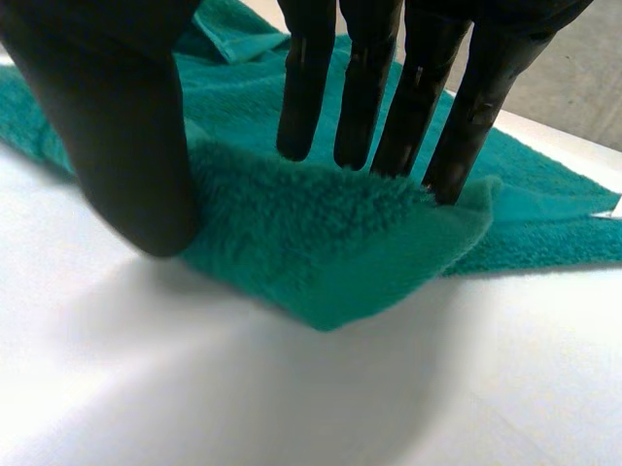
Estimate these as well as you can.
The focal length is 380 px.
- Distance of point x=607, y=142 from the lens?
1) 498 millimeters
2) 1030 millimeters
- 1) 498 millimeters
- distance from camera to point x=565, y=89?
1) 237 millimeters
2) 519 millimeters
3) 108 millimeters
4) 49 millimeters
- 2) 519 millimeters
- Can you tell how far point x=590, y=21 is from the camera?
1) 484 millimeters
2) 235 millimeters
- 1) 484 millimeters
- Could you estimate how far point x=599, y=36 is from the camera?
1) 481 millimeters
2) 904 millimeters
- 1) 481 millimeters
- Depth to point x=595, y=52, please.
1) 2303 millimeters
2) 487 millimeters
3) 1059 millimeters
4) 224 millimeters
- 2) 487 millimeters
